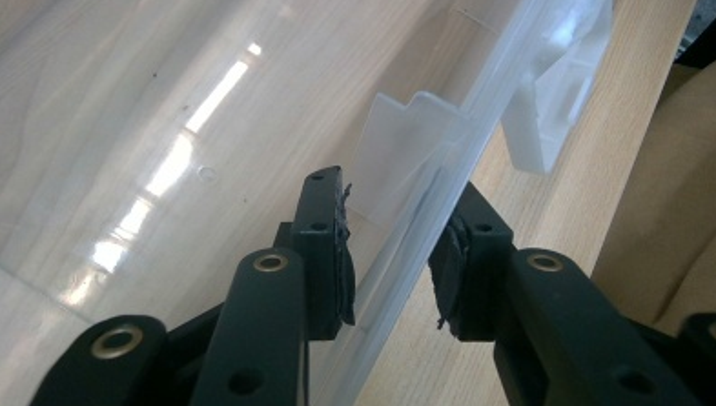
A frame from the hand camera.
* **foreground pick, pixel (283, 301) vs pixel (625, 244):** pixel (283, 301)
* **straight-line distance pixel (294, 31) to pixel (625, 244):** 19 centimeters
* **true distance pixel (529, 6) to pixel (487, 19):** 14 centimeters
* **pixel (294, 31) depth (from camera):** 19 centimeters
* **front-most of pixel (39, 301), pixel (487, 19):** pixel (39, 301)
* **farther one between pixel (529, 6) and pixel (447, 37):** pixel (447, 37)
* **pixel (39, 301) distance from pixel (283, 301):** 14 centimeters
